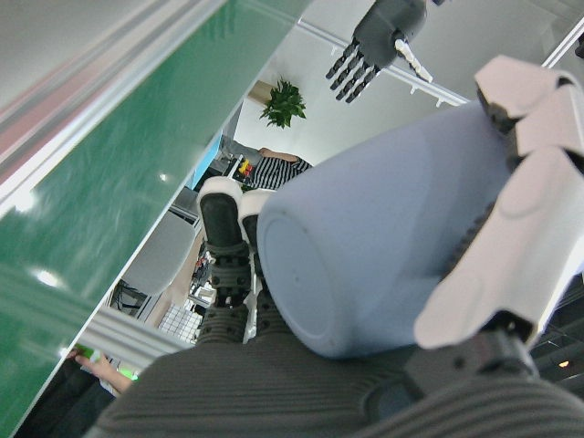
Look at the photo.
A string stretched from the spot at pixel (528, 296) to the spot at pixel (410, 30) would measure 863 millimetres.
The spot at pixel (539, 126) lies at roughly 91 millimetres from the camera.
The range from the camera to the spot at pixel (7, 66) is 461 millimetres.
